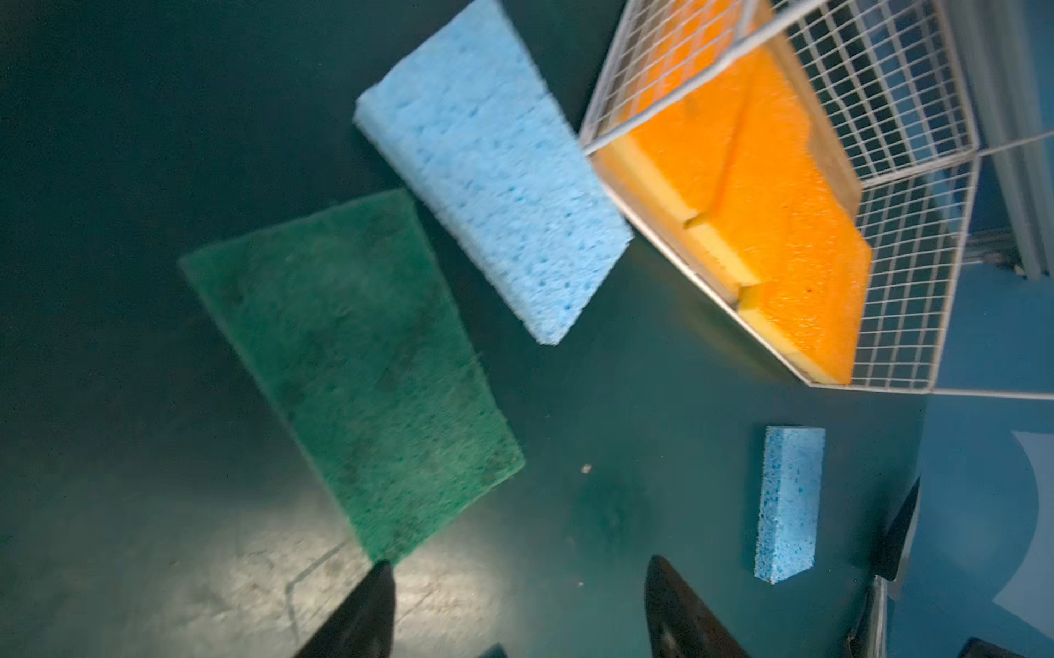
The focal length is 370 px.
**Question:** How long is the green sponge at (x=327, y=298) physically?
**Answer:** 12.8cm

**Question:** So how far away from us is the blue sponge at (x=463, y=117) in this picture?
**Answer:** 14.6cm

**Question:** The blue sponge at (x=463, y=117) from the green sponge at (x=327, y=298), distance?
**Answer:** 8.4cm

